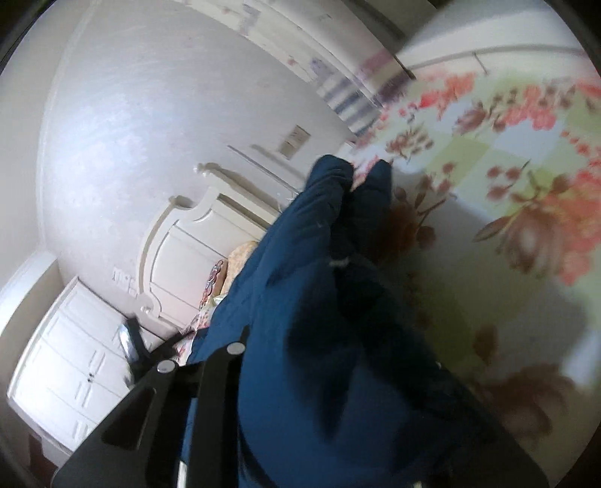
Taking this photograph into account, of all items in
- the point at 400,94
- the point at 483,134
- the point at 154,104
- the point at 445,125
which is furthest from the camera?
the point at 154,104

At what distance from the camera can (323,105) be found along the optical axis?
38.65 inches

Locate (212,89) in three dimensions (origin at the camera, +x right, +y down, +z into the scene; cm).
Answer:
(-45.3, -80.2, 91.2)

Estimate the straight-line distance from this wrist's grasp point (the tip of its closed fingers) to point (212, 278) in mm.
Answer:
1169

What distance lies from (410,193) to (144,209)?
1578mm

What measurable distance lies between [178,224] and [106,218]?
0.746 meters

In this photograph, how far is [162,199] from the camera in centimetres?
123.6

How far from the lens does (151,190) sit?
1199 millimetres

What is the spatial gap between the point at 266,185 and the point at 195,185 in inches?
16.62

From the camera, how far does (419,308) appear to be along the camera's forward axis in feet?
0.431

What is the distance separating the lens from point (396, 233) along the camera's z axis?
0.191 m

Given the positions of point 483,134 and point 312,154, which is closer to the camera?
point 483,134

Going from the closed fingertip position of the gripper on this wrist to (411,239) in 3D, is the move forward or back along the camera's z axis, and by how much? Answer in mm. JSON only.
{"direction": "forward", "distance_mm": 41}

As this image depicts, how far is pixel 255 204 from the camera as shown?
121.8 centimetres

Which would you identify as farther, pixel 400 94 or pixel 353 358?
pixel 400 94

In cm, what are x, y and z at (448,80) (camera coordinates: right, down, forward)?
(22.0, -24.9, 22.5)

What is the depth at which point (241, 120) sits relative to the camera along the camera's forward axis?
102.1 centimetres

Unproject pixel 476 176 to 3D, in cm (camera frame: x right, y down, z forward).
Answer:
(13.3, -5.3, 13.3)

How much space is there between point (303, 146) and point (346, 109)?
0.407 m

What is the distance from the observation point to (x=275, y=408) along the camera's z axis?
54mm

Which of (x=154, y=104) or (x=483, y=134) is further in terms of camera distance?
(x=154, y=104)

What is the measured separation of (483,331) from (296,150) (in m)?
1.167

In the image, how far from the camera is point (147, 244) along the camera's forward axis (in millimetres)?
1350

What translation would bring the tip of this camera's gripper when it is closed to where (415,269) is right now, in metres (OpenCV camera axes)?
(0.081, -0.020, 0.023)

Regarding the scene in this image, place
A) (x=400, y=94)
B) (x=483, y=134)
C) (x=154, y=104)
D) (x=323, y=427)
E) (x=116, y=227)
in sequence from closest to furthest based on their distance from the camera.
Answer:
(x=323, y=427) < (x=483, y=134) < (x=400, y=94) < (x=154, y=104) < (x=116, y=227)

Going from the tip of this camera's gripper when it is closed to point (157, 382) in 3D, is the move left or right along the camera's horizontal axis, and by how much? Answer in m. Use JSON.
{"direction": "left", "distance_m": 0.051}

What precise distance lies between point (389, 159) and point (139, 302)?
2.319 m
